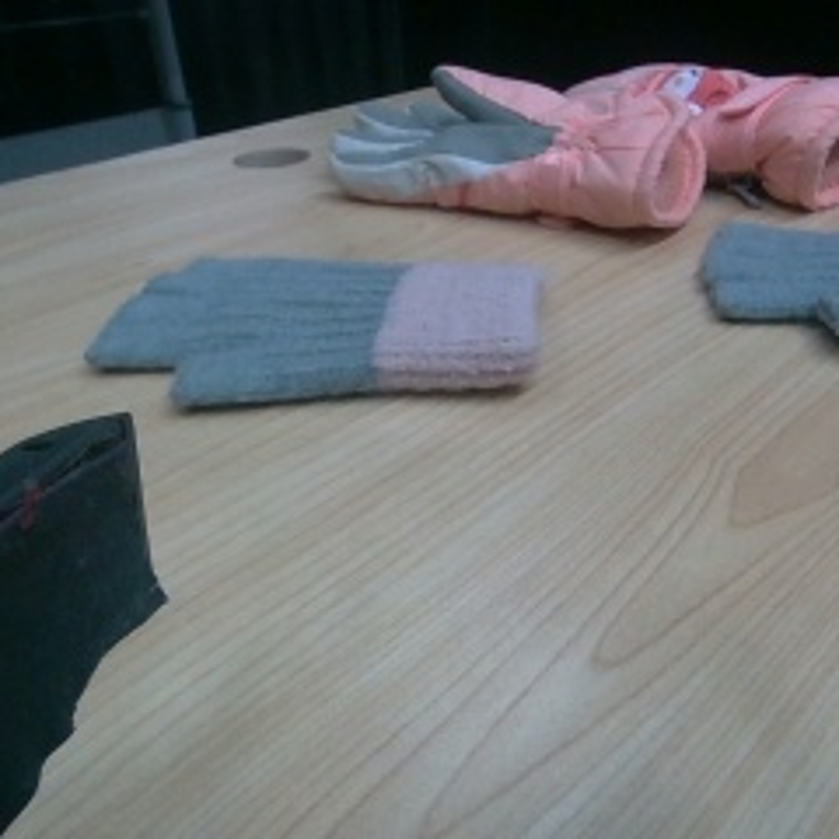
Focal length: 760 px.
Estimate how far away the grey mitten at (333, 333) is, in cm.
27.3
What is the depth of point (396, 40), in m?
1.509
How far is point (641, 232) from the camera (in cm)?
36.4
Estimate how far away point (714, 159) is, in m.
0.394
